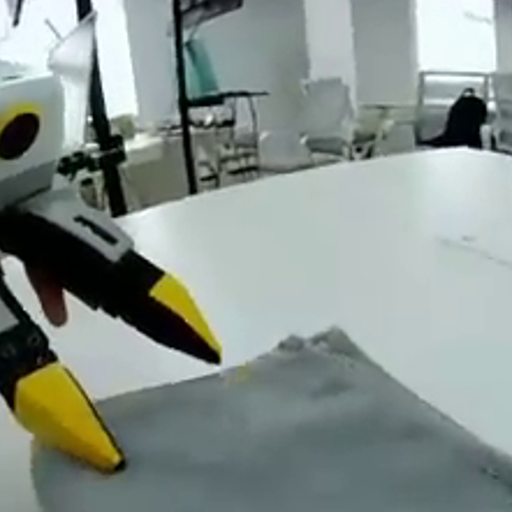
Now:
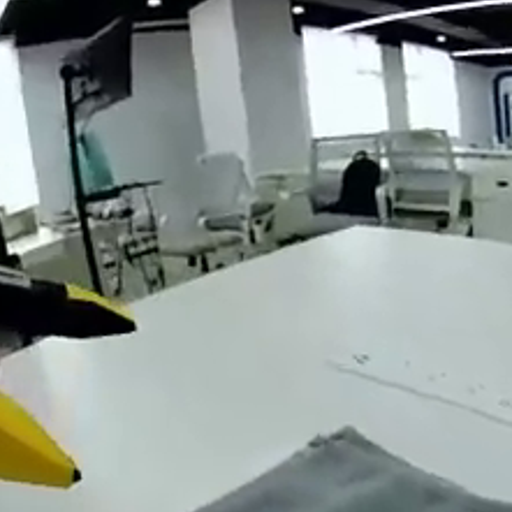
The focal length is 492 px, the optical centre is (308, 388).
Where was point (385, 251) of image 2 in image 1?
[484, 168]
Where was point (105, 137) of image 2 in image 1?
[212, 45]
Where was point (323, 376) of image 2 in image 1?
[429, 249]
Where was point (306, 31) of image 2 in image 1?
out of view
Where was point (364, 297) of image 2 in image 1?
[471, 198]
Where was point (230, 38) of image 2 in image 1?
out of view
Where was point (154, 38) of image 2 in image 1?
out of view
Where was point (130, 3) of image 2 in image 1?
out of view
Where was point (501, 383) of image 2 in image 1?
out of view
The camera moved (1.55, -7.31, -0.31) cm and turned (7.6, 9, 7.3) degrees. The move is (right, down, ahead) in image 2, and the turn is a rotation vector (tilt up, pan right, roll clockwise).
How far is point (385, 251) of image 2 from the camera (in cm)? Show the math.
In image 1: (484, 168)
Lens distortion: too large to triangulate
Estimated depth: about 93.5 cm
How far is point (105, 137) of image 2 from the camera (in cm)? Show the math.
In image 1: (212, 45)
Lens distortion: too large to triangulate
Estimated depth: about 396.0 cm
